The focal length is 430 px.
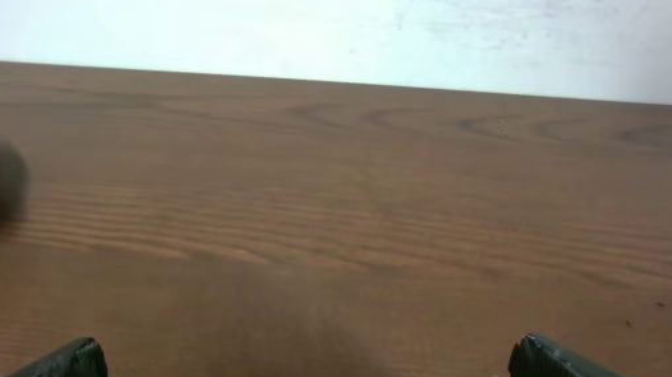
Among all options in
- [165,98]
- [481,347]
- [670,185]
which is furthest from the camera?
[165,98]

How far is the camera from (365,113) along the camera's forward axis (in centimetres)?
53.9

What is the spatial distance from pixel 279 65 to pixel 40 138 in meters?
0.305

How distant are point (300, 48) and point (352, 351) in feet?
1.408

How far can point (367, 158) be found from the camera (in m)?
0.454

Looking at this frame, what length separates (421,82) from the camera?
61.1 cm

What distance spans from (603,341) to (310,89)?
16.85 inches

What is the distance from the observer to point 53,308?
0.898ft

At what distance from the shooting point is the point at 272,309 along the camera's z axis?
0.290m

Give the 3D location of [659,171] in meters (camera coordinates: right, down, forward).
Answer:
(0.347, -0.017, 0.482)

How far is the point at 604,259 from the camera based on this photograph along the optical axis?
1.189 feet

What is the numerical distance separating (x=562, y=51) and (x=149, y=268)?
57.0 centimetres

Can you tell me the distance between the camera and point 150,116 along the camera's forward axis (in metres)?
0.491

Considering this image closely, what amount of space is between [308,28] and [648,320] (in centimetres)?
47.1

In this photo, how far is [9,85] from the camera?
528mm

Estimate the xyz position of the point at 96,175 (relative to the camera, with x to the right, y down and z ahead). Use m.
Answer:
(-0.226, -0.012, 0.392)

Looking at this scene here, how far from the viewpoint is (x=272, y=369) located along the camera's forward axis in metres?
0.255

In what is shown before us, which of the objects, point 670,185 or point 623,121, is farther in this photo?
point 623,121

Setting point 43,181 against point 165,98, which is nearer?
point 43,181

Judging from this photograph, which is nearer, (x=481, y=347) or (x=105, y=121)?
(x=481, y=347)

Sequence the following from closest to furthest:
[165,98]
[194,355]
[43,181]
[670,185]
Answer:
1. [194,355]
2. [43,181]
3. [670,185]
4. [165,98]

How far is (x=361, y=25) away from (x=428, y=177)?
24.4 centimetres

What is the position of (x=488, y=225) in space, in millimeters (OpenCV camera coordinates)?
(132, 32, 384)
